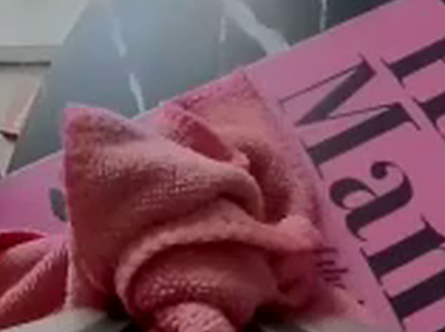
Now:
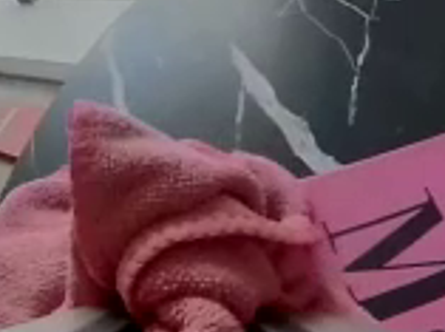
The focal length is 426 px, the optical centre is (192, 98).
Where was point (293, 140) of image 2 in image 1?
[269, 48]
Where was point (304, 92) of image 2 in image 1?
[279, 10]
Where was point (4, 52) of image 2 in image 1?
[17, 41]
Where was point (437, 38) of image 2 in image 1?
out of view
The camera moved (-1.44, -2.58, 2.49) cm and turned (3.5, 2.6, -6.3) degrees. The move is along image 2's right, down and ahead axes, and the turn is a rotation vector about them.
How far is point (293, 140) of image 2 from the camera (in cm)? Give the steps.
In image 1: (269, 48)
Lens distortion: small
Without the rotation = (269, 48) rotated by (-3.5, -2.6, 6.3) degrees = (252, 82)
Parallax in y = 82 − 140 = -58 px
Pixels from centre = 82 − 98 = -16 px
Depth = (focal length × move down − pixels from centre × move ahead) ÷ parallax = (426 × (-2.58) − (-16) × 2.49) ÷ (-58) = (-1099.08 − (-39.84)) ÷ (-58) = -1059.24 ÷ (-58) = 18.3 cm
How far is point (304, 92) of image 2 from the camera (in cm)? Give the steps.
In image 1: (279, 10)
Lens distortion: small
Without the rotation = (279, 10) rotated by (-3.5, -2.6, 6.3) degrees = (266, 46)
Parallax in y = 46 − 92 = -46 px
Pixels from centre = 46 − 98 = -52 px
Depth = (focal length × move down − pixels from centre × move ahead) ÷ parallax = (426 × (-2.58) − (-52) × 2.49) ÷ (-46) = (-1099.08 − (-129.48)) ÷ (-46) = -969.6 ÷ (-46) = 21.1 cm
